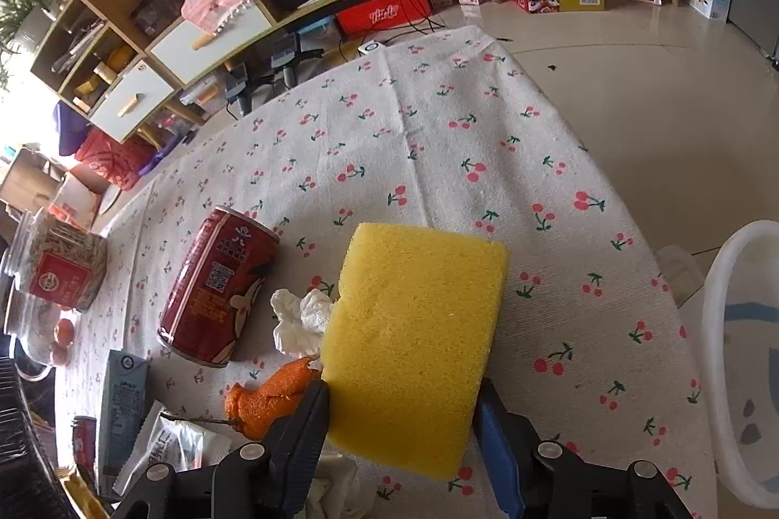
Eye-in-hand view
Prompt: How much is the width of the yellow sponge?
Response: 2.4 in

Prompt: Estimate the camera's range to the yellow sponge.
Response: 4.5 in

